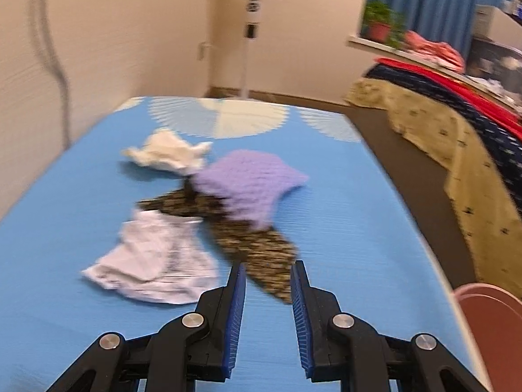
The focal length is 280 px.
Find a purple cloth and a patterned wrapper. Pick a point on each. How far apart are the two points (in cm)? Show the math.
Purple cloth: pixel (253, 183), depth ≈ 24.3 cm
Patterned wrapper: pixel (251, 248), depth ≈ 23.4 cm
Difference in the image plane ≈ 5.6 cm
Depth difference = 24.3 − 23.4 = 0.9 cm
Total distance = √(difference in the image plane² + depth difference²) = √(5.6² + 0.9²) = 5.7 cm
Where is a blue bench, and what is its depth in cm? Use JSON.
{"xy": [46, 310], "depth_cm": 14.8}
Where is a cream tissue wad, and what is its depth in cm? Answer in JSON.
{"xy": [168, 152], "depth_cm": 30.6}
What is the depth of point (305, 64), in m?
1.382
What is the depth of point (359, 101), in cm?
104.1
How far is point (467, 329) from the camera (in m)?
0.180
